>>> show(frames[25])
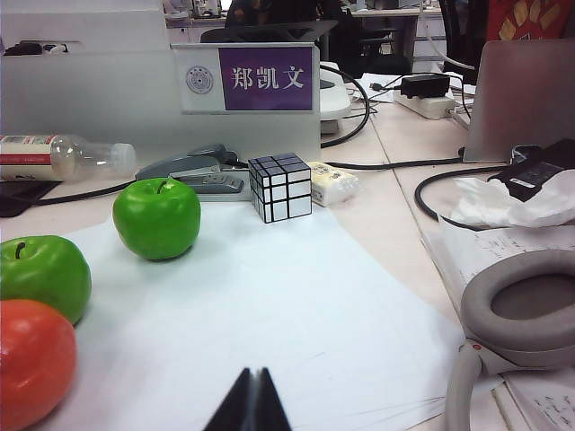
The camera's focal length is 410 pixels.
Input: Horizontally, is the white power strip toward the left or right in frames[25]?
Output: right
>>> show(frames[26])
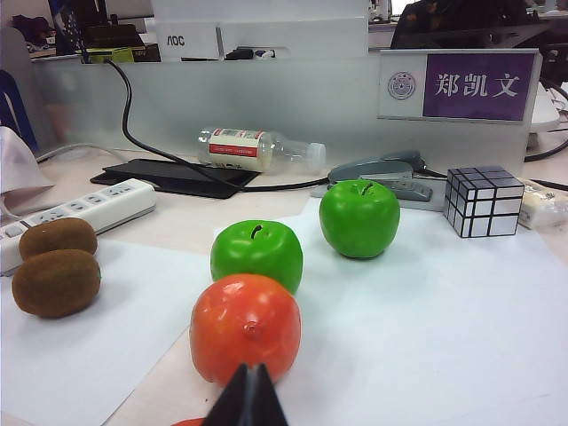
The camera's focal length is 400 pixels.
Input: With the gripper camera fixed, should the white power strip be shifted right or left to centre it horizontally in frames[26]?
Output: right
